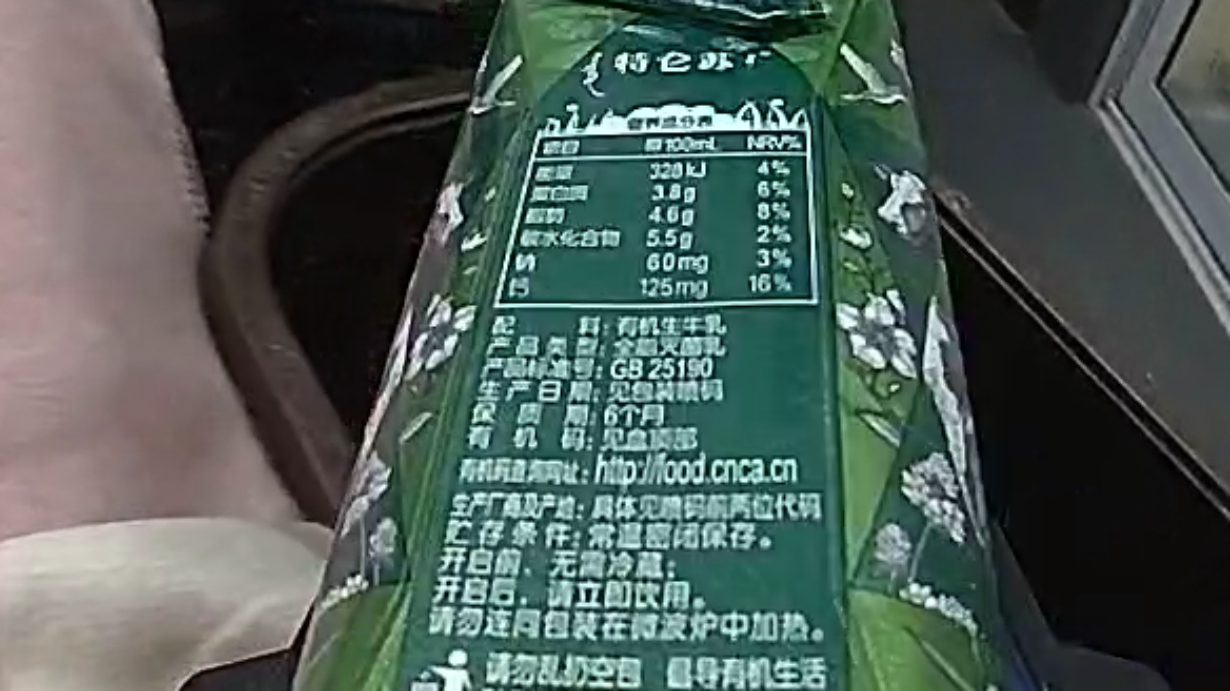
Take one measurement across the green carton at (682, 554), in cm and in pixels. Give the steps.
Real size ≈ 4.6 cm
Edge pixels: (328, 574), (986, 537)
Size in pixels = √((986 − 328)² + (574 − 537)²) = 659 px
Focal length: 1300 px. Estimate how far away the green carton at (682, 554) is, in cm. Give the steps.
Depth = focal length × real size / size in pixels = 1300 × 4.6 / 659 = 9.1 cm
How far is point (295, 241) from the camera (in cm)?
32.0
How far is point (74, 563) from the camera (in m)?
0.14
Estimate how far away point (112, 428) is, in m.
0.20
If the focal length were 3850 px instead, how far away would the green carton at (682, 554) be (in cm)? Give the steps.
Depth = focal length × real size / size in pixels = 3850 × 4.6 / 659 = 26.9 cm
